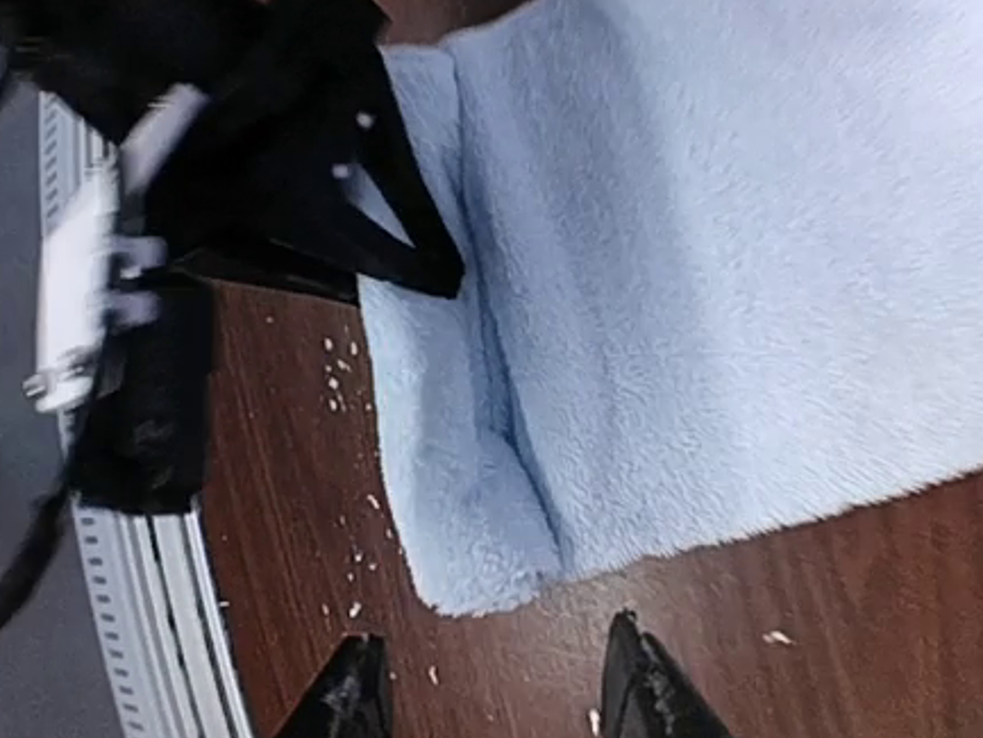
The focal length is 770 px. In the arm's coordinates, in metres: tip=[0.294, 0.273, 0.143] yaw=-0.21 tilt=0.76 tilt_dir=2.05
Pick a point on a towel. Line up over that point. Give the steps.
Towel: pixel (820, 189)
Spot straight below the gripper: (736, 507)
Error right in the image: about 0.028 m
Error up in the image: about 0.088 m
Image right, in the arm's axes = (cos(yaw), sin(yaw)) = (cos(-0.21), sin(-0.21)) = (0.978, -0.208)
Image up, in the arm's axes = (-sin(yaw), cos(yaw)) = (0.208, 0.978)
Move = error right * image right + error up * image up = 0.028 * (0.978, -0.208) + 0.088 * (0.208, 0.978) = (0.046, 0.080) m
Target = tip + move = (0.294, 0.273) + (0.046, 0.080) = (0.340, 0.353) m
Distance to move = sqrt(0.046^2 + 0.080^2) = 0.092 m
Lined up before moving (within 0.02 m)? 0.092 >= 0.02, so no
